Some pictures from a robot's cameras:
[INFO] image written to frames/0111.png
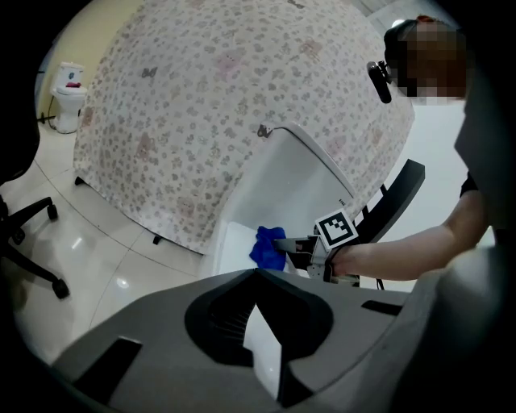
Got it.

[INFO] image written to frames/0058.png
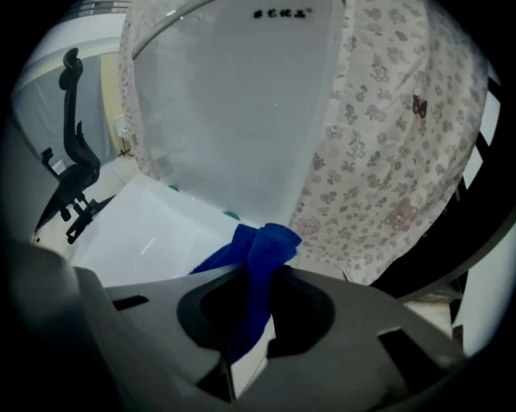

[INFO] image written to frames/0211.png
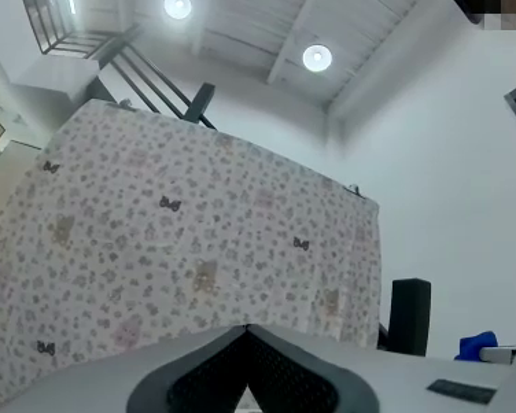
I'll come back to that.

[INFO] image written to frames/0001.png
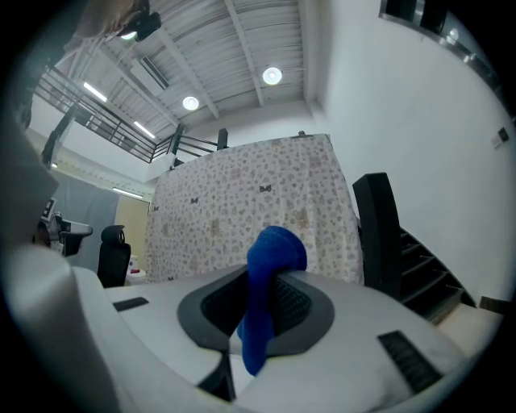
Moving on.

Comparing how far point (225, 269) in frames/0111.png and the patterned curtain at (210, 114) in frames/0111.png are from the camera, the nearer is point (225, 269) in frames/0111.png.
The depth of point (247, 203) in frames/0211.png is 89.7 centimetres.
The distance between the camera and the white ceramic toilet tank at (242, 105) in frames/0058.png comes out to 10.1 centimetres.
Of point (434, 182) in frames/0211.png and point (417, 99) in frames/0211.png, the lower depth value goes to point (434, 182) in frames/0211.png.
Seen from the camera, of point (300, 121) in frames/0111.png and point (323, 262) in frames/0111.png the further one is point (300, 121) in frames/0111.png.
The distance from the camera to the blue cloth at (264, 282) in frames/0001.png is 8.6 centimetres.
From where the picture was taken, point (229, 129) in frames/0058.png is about 12.2 centimetres away.
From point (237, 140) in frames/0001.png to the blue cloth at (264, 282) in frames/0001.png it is 390.3 centimetres.
